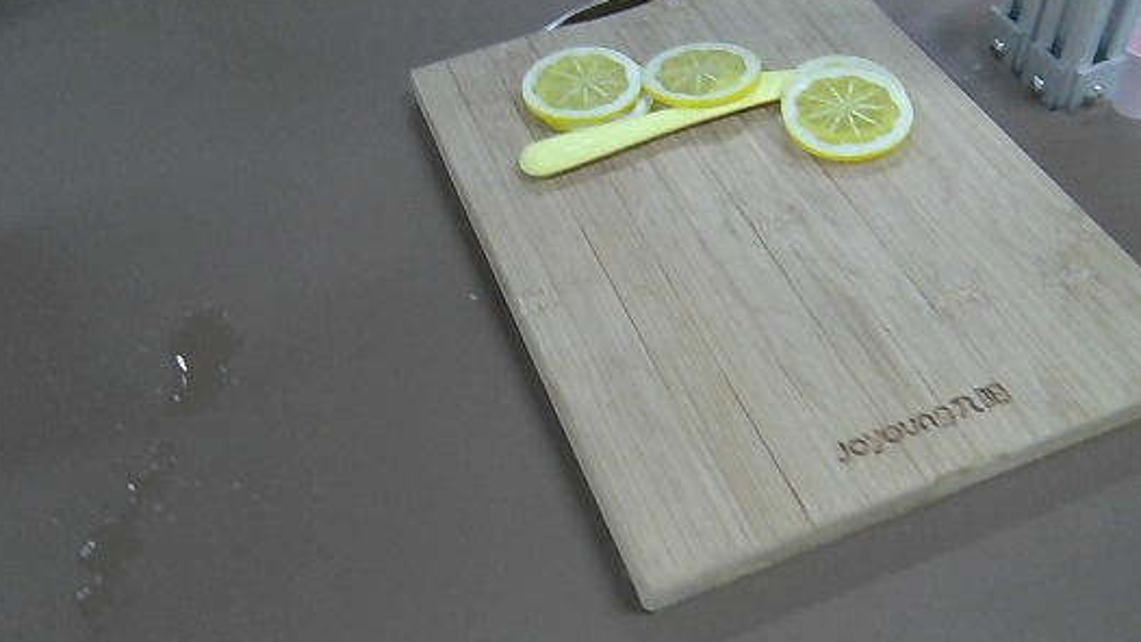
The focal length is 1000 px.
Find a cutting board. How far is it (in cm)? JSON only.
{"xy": [786, 330], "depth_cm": 40.1}
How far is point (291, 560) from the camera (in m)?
0.379
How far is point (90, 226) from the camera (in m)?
0.498
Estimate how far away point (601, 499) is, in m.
0.367
